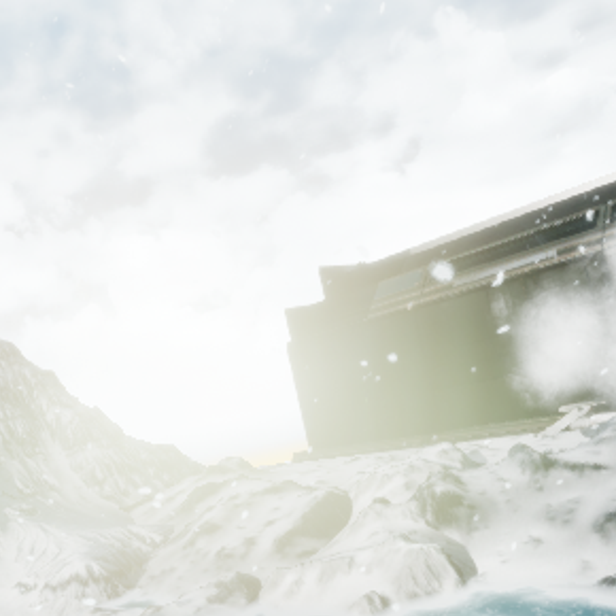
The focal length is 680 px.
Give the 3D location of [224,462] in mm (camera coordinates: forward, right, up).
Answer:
(14893, -1924, -3507)

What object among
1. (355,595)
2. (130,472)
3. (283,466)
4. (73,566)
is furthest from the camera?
(283,466)

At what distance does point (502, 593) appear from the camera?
7.45 m

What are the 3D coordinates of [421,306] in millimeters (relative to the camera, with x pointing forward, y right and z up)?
(15084, 2242, -77)

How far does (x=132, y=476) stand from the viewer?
49.0 feet

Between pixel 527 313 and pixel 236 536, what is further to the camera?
pixel 527 313

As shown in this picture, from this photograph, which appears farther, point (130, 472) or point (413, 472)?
point (130, 472)

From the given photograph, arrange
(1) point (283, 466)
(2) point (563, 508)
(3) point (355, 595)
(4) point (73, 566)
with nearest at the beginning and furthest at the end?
1. (3) point (355, 595)
2. (2) point (563, 508)
3. (4) point (73, 566)
4. (1) point (283, 466)

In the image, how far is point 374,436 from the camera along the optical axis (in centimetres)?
1584

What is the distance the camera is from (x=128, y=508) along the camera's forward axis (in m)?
14.0

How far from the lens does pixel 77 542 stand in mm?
10865

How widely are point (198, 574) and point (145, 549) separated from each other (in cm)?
232

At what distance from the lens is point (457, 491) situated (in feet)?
29.6

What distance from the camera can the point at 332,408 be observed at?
16528 mm

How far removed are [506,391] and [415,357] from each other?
6.55 feet

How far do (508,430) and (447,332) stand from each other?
2.42 metres

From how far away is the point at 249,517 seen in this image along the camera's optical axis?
1041 centimetres

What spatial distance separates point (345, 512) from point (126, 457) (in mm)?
7322

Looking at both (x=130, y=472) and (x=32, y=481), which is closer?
(x=32, y=481)

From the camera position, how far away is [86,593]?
363 inches

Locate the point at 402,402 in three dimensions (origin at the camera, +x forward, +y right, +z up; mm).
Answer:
(15401, 1930, -2157)

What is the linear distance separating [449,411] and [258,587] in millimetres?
7326

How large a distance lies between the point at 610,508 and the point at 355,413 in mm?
8489
